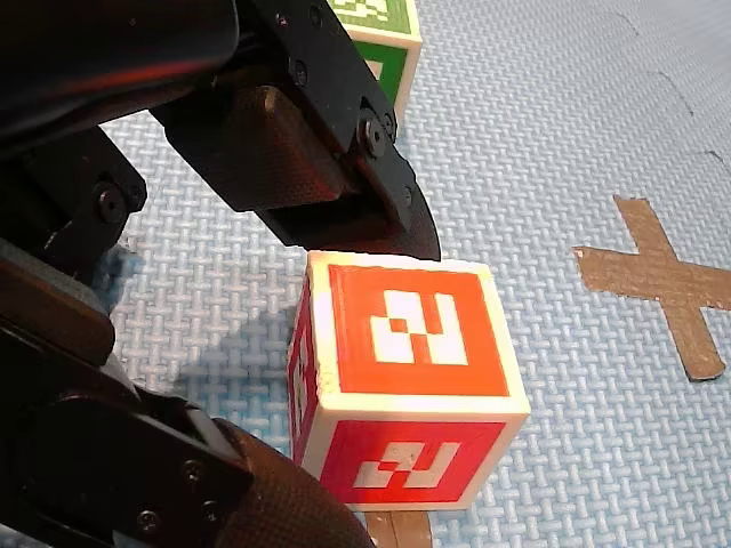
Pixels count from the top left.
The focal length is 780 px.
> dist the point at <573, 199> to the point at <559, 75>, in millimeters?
78 millimeters
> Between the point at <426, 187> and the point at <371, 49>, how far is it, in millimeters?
45 millimeters
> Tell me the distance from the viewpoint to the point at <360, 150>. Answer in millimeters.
127 millimeters
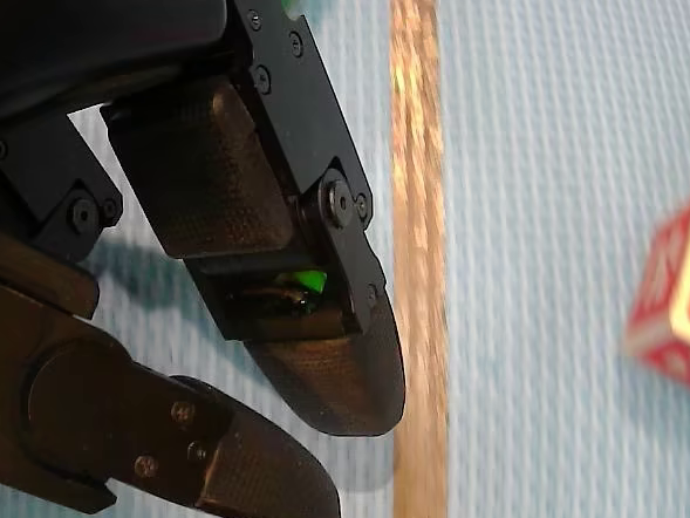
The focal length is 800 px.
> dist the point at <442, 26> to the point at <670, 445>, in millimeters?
140 millimeters
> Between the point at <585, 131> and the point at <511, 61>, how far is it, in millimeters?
30 millimeters
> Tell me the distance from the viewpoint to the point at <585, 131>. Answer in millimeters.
220 millimeters
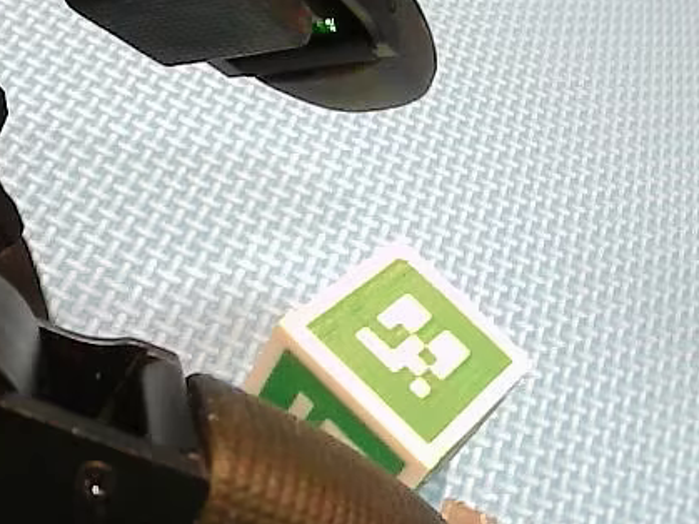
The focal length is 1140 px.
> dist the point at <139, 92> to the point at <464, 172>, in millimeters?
79 millimeters
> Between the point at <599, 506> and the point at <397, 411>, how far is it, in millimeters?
76 millimeters
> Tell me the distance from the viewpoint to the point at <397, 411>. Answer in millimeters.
168 millimeters
